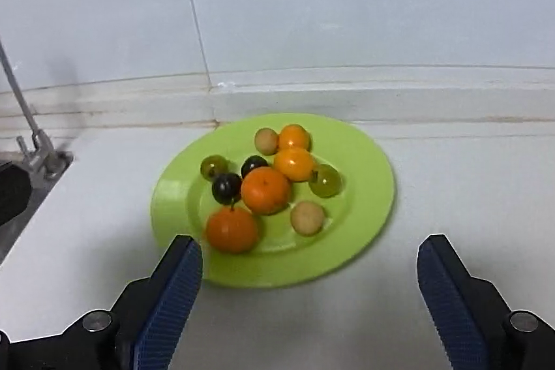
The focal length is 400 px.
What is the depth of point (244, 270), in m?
0.287
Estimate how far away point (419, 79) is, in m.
0.431
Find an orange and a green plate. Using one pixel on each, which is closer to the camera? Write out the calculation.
Orange: at (265, 188), depth ≈ 33.2 cm
Green plate: at (284, 259), depth ≈ 29.7 cm
Comparison: 29.7 < 33.2
Closer: green plate
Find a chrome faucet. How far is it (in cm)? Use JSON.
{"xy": [44, 158], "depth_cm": 43.4}
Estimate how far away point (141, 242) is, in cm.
33.6
